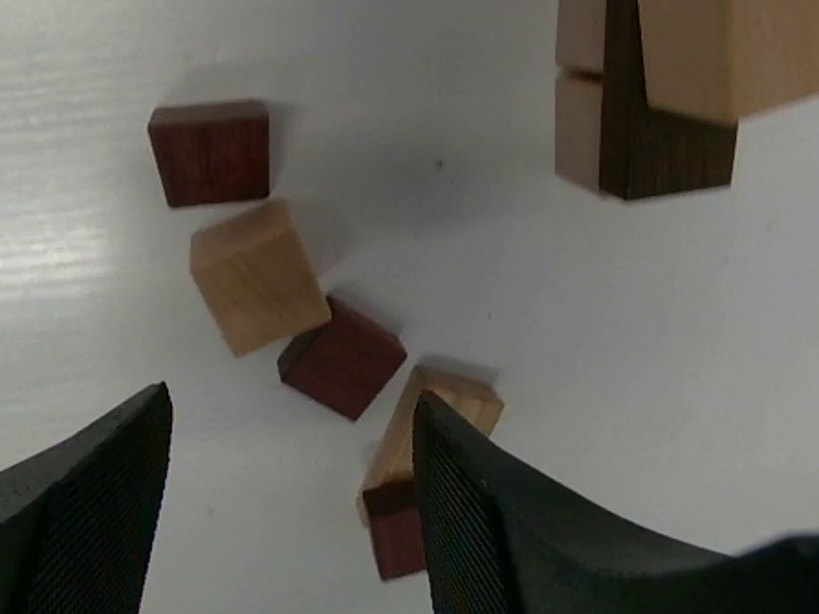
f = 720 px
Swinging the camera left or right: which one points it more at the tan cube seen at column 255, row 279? left
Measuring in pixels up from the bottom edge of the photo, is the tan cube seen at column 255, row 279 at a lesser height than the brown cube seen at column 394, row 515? no
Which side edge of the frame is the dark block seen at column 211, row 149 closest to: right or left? left
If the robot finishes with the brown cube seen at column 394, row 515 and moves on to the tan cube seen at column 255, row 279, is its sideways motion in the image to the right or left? left
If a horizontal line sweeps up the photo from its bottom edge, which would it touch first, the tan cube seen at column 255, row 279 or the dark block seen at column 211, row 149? the tan cube
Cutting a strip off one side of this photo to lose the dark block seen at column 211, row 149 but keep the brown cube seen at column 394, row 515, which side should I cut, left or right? left
